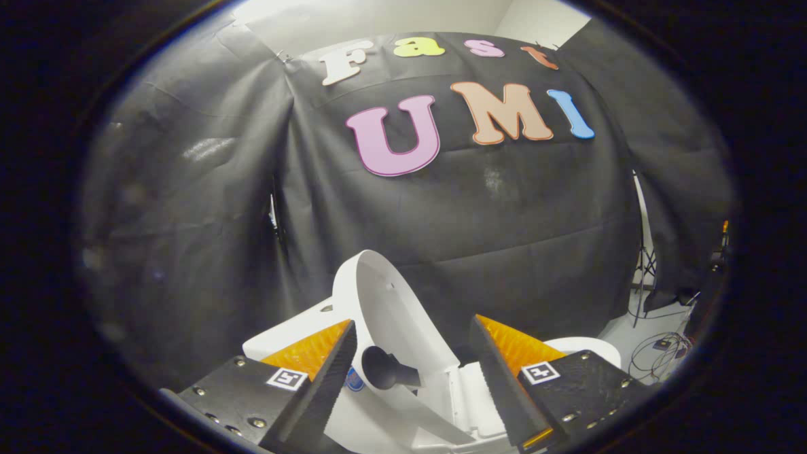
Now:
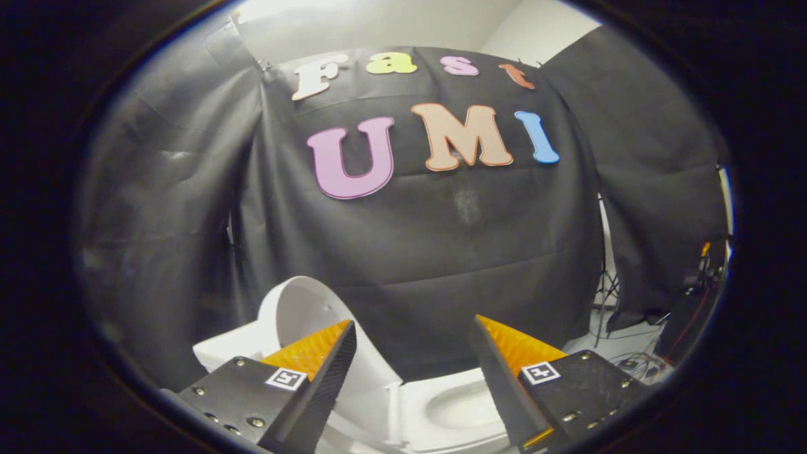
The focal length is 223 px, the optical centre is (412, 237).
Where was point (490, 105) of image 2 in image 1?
[522, 83]
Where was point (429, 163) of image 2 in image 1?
[476, 137]
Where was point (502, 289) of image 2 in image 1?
[553, 263]
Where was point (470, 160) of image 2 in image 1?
[514, 134]
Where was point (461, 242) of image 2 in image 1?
[513, 215]
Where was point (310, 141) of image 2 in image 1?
[349, 122]
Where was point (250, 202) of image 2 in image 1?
[293, 184]
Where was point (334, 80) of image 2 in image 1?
[363, 64]
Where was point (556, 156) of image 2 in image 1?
[591, 132]
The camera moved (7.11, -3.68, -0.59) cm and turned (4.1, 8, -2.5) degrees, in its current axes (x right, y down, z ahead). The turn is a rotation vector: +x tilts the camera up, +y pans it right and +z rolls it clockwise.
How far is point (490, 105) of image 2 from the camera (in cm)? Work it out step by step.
Match in image 1: (522, 83)
Lens distortion: too large to triangulate
Estimated depth ~ 77.1 cm
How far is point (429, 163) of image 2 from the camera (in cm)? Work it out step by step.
Match in image 1: (476, 137)
Lens distortion: too large to triangulate
Estimated depth ~ 71.7 cm
